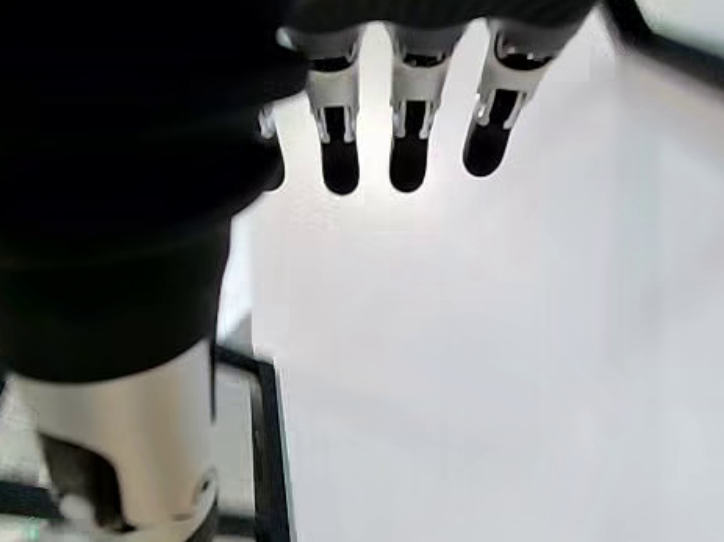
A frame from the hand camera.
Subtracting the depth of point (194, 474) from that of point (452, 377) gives 43 centimeters.
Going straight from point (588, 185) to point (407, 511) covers 37 centimeters.
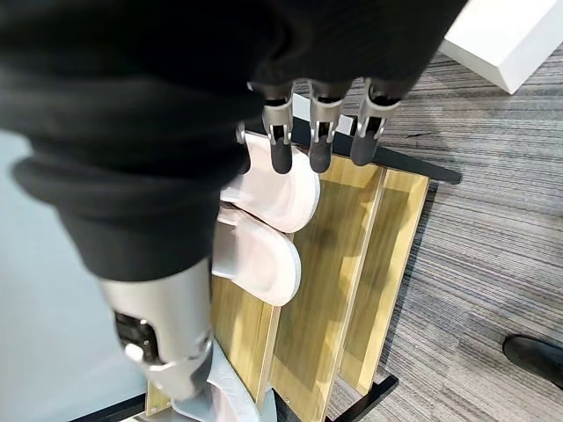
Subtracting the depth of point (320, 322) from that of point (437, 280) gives 10 centimeters.
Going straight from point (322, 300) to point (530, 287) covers 38 centimeters.
